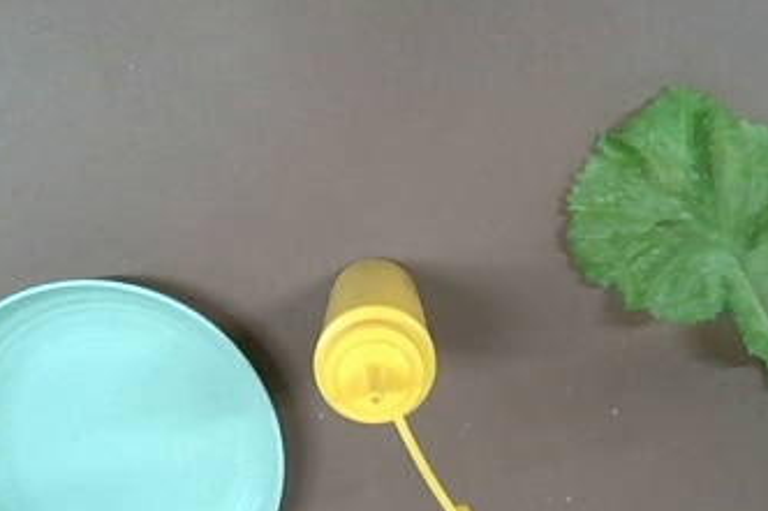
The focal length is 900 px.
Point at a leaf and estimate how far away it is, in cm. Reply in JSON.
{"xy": [692, 200], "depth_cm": 46.0}
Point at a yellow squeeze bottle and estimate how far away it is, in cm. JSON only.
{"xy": [373, 350], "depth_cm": 33.5}
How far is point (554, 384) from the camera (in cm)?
49.3
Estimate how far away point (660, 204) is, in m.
0.462
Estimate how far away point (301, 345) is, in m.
0.491
